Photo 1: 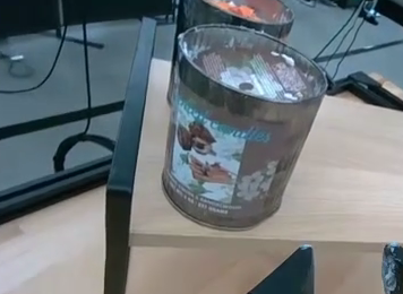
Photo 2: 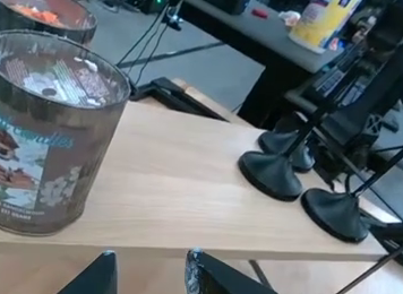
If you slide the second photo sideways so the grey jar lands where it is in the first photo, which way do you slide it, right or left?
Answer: right
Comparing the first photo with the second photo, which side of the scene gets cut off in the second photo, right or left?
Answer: left
